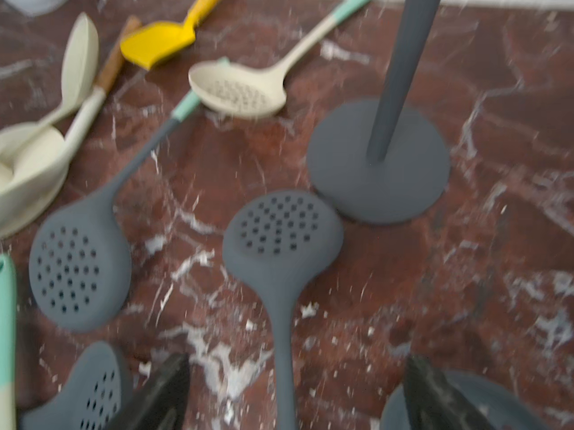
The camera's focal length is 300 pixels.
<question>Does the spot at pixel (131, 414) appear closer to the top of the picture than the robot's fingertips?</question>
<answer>no</answer>
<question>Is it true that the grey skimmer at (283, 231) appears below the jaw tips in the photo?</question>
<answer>no</answer>
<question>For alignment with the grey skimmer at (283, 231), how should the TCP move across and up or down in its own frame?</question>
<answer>left by 1.1 cm, down by 4.3 cm</answer>
